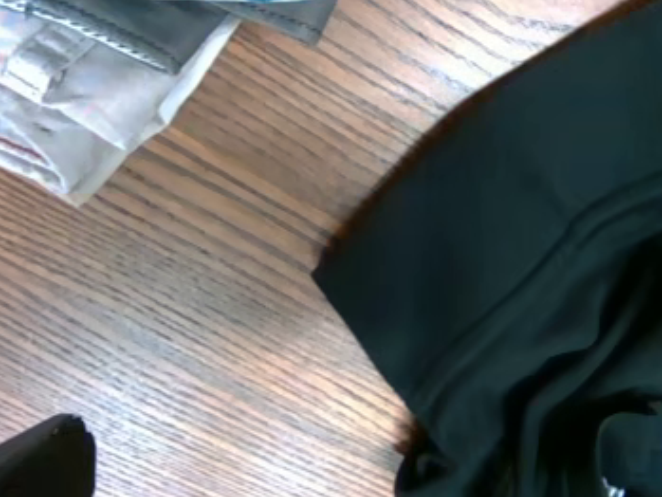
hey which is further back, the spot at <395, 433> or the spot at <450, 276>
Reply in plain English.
Comparing the spot at <450, 276> and the spot at <395, 433>, the more distant object is the spot at <395, 433>.
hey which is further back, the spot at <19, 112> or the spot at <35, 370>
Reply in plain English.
Comparing the spot at <35, 370> and the spot at <19, 112>, the more distant object is the spot at <35, 370>.
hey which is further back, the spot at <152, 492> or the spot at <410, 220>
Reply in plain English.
Comparing the spot at <410, 220> and the spot at <152, 492>, the more distant object is the spot at <152, 492>.
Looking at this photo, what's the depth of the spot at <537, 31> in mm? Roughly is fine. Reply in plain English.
Measured from the camera, the spot at <537, 31> is 197 mm away.
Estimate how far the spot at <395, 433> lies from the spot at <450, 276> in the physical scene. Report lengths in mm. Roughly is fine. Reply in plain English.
The straight-line distance between the spot at <450, 276> and the spot at <395, 433> is 73 mm.
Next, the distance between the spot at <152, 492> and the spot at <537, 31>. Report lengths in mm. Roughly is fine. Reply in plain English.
The distance from the spot at <152, 492> to the spot at <537, 31> is 221 mm.
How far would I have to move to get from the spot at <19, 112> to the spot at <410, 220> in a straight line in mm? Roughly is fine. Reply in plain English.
The distance of the spot at <19, 112> from the spot at <410, 220> is about 118 mm.
